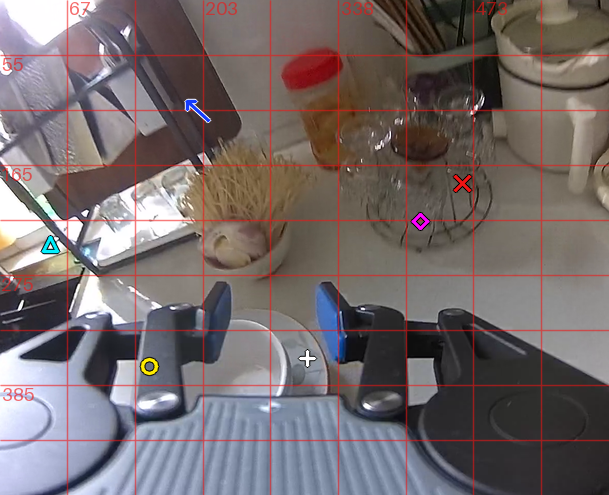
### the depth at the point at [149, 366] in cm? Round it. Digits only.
7

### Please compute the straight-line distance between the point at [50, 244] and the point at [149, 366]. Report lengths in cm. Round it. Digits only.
92

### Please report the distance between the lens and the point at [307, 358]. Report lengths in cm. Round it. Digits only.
36

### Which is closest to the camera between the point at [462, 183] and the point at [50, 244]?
point at [462, 183]

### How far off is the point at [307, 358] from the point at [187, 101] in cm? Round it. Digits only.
40

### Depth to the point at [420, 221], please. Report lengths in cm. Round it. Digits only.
46

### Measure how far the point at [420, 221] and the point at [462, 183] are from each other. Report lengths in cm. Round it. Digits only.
9

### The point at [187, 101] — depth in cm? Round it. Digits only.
51

